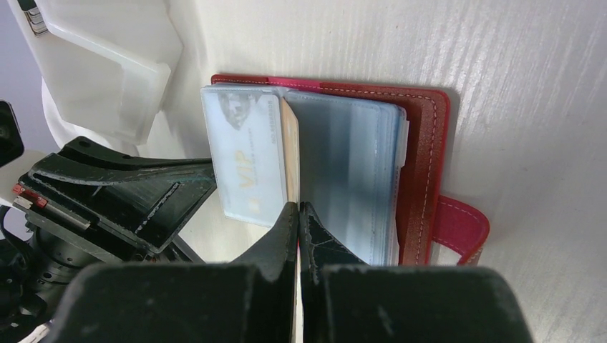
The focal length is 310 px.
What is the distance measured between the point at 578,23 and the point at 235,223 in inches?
9.72

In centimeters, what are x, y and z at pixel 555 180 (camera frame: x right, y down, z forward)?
(7.7, 0.2, 9.4)

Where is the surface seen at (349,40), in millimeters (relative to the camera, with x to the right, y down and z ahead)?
(20, -56, 130)

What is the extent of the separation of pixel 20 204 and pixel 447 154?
0.830ft

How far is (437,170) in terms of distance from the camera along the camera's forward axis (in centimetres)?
11.9

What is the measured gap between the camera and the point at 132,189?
0.222 metres

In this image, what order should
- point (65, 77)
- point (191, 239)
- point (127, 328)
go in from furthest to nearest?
point (191, 239), point (65, 77), point (127, 328)

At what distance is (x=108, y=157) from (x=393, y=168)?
0.208 m

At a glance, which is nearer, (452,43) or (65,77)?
(452,43)

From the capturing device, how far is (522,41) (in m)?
0.089

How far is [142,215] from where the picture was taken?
229 millimetres

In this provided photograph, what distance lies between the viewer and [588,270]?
9.5 cm

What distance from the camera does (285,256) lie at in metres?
0.082

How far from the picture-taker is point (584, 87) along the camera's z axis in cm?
8.3

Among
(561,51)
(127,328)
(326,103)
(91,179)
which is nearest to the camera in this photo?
(127,328)

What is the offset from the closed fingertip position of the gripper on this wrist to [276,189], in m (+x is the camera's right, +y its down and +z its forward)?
(-0.014, -0.006, 0.040)

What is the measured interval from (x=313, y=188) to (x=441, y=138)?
0.073 m

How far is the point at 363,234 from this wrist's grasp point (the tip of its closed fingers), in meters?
0.035

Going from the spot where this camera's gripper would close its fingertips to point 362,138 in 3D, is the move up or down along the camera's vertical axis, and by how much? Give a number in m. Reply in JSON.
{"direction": "up", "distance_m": 0.031}

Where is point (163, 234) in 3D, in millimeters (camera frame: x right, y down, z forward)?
(-106, 47, 235)

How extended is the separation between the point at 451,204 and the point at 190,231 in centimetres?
31.5

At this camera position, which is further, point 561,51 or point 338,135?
point 338,135

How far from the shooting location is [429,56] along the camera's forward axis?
10.9 cm

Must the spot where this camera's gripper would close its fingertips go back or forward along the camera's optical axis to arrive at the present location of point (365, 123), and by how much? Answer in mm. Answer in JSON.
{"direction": "back", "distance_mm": 18}

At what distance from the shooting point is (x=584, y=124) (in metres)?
0.085

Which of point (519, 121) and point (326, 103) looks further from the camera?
point (326, 103)

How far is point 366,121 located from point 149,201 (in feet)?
0.574
